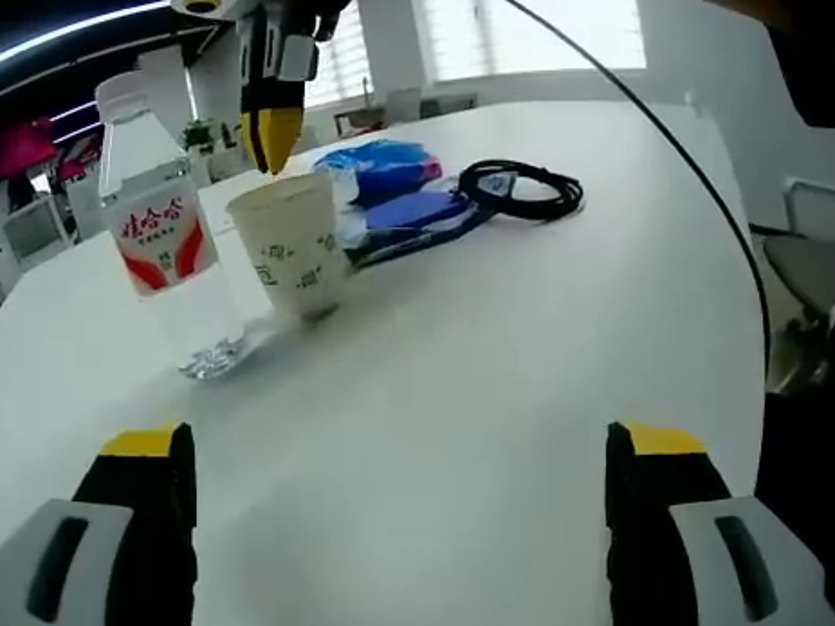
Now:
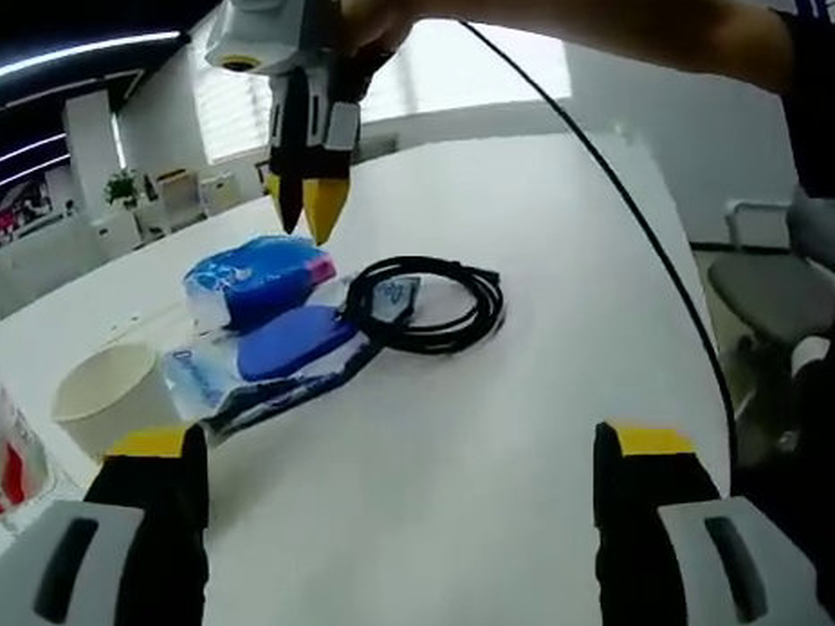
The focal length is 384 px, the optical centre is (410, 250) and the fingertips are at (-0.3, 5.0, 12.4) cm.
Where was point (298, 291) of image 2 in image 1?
[412, 182]
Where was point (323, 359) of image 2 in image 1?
[442, 222]
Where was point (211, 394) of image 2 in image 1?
[349, 239]
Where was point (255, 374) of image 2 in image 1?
[386, 226]
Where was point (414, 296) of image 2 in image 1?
[512, 185]
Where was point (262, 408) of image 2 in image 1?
[393, 248]
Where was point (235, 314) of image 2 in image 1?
[363, 190]
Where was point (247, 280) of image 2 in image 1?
[372, 168]
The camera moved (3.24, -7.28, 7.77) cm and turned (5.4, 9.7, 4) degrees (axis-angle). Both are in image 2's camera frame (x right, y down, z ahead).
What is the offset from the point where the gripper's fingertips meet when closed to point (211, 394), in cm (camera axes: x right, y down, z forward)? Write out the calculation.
In image 1: (349, 239)
Lens distortion: too large to triangulate
Estimated depth ≈ 22.2 cm
Right of the camera ≈ -13.5 cm
Down from the camera ≈ 9.7 cm
From the fingertips = (right, down, depth) − fingertips = (-13.5, 9.7, 22.2) − (-0.3, 5.0, 12.4) = (-13.2, 4.7, 9.8) cm
Would the fingertips close on that exact spot? no
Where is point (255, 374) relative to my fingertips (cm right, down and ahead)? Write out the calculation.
In image 1: (386, 226)
Lens distortion: too large to triangulate
Estimated depth ≈ 24.8 cm
Right of the camera ≈ -11.1 cm
Down from the camera ≈ 8.8 cm
From the fingertips = (right, down, depth) − fingertips = (-11.1, 8.8, 24.8) − (-0.3, 5.0, 12.4) = (-10.8, 3.8, 12.4) cm
Would the fingertips close on that exact spot? no
